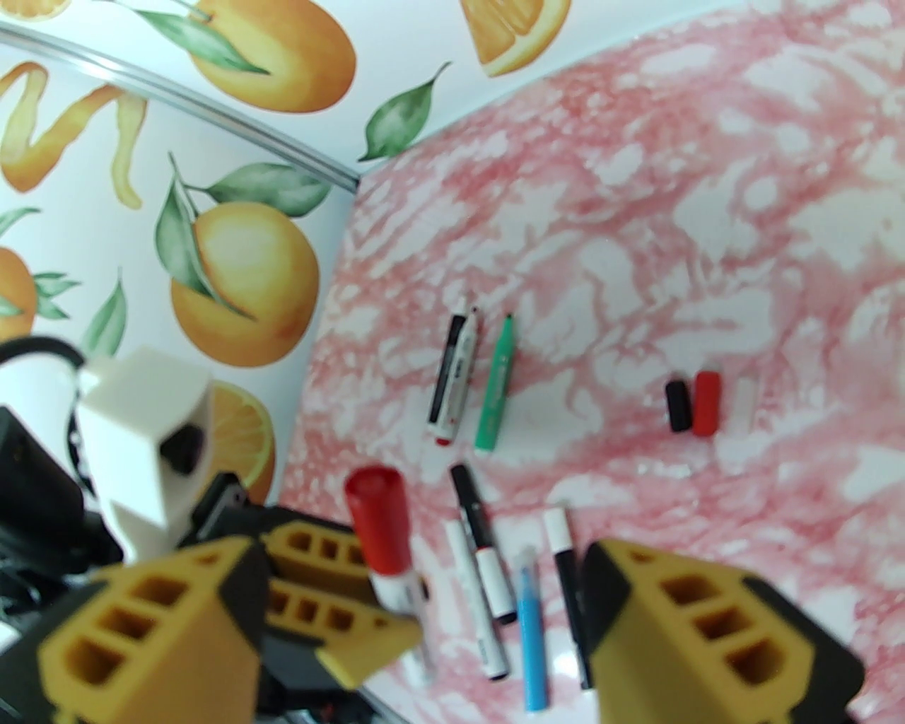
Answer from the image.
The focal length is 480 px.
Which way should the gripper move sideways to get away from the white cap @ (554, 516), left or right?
left

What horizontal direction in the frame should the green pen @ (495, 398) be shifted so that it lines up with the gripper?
left

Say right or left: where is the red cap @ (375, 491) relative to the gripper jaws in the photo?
left

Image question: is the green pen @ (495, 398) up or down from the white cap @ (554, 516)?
up

